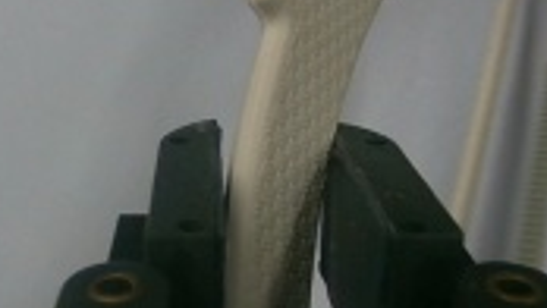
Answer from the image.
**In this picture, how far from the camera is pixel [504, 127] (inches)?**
8.5 inches

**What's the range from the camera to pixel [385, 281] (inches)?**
3.1 inches

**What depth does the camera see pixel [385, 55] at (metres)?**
0.228 metres

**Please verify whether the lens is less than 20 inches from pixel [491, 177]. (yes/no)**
yes

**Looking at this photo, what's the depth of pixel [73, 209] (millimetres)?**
207 millimetres

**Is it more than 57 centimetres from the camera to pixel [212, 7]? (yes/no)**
no

